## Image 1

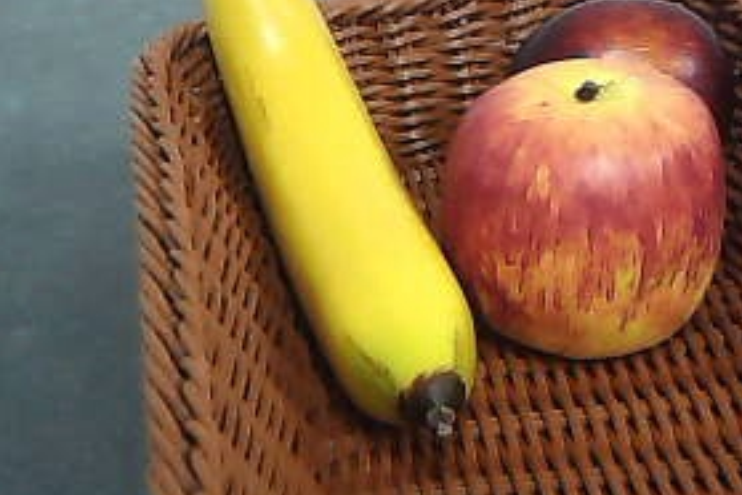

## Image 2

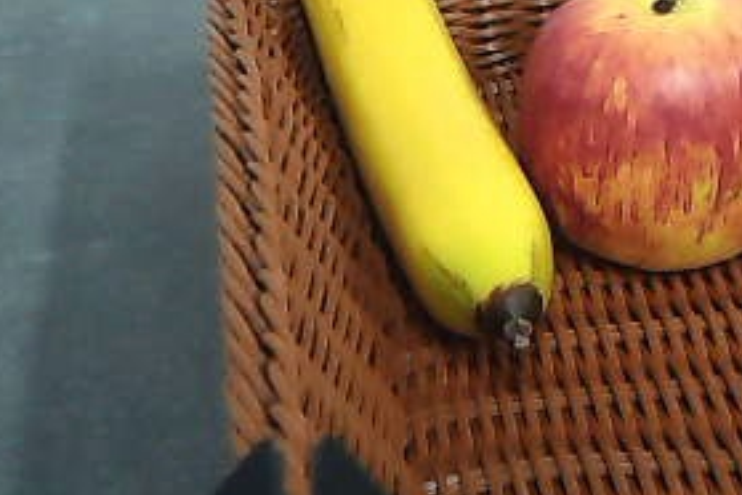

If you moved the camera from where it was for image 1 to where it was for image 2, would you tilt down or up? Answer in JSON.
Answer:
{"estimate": "down"}
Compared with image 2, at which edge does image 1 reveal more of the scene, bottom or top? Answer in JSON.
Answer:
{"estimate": "top"}
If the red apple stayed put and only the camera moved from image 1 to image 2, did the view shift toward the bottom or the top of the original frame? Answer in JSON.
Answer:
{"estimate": "the bottom"}
